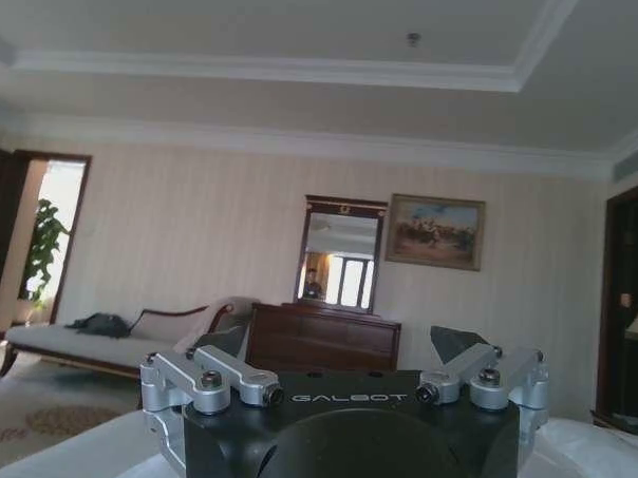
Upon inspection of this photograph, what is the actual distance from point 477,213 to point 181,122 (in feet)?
9.526

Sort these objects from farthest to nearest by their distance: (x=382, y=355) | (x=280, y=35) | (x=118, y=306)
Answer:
(x=118, y=306)
(x=382, y=355)
(x=280, y=35)

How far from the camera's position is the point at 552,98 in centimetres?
274.0

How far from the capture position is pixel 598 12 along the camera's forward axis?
6.446 ft

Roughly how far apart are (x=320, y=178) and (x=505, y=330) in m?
2.043

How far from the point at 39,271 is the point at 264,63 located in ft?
11.504

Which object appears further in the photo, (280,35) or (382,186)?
(382,186)

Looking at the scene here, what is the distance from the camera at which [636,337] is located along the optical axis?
84.77 inches

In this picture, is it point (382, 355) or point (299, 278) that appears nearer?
point (382, 355)

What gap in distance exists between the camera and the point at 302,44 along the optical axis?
2725mm

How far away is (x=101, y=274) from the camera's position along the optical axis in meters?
4.001

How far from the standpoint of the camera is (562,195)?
3.496 m

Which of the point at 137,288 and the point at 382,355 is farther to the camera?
the point at 137,288

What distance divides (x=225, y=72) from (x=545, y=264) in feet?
9.697

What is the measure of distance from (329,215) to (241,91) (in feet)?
4.174

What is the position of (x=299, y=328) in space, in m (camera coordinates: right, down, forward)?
(-0.151, 0.686, 3.176)

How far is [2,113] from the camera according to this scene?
4.314m

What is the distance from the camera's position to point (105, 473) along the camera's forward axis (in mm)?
1095

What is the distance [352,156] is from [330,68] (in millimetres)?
1054

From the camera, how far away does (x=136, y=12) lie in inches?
102.22

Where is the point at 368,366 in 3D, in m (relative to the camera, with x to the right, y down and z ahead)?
(0.356, 0.930, 3.023)

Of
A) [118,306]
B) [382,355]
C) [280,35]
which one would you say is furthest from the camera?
[118,306]

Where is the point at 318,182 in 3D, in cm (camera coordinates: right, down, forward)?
(-0.7, -52.5, 383.7)
